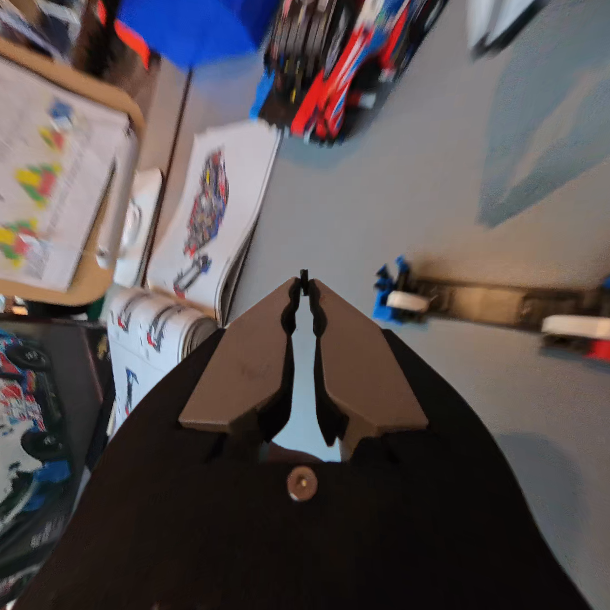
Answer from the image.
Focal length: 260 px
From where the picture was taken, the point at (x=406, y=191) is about 0.199 m away.
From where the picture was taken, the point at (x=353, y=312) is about 0.105 m away.
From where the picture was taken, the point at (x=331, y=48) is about 0.192 m away.
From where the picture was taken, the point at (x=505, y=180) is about 0.163 m away.
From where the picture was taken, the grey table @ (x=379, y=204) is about 0.211 m away.
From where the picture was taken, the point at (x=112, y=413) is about 0.440 m away.
